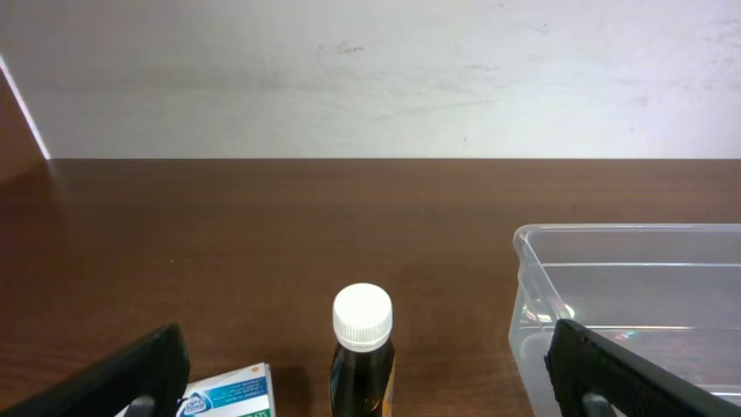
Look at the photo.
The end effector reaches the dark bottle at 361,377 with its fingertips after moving 0.4cm left, 8.6cm down and 6.1cm forward.
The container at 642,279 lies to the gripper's right.
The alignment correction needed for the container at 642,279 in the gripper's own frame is 20.7cm right and 10.1cm down.
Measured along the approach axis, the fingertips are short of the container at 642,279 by 16.2cm.
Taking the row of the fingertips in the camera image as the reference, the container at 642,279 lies above it.
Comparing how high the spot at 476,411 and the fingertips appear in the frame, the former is lower.
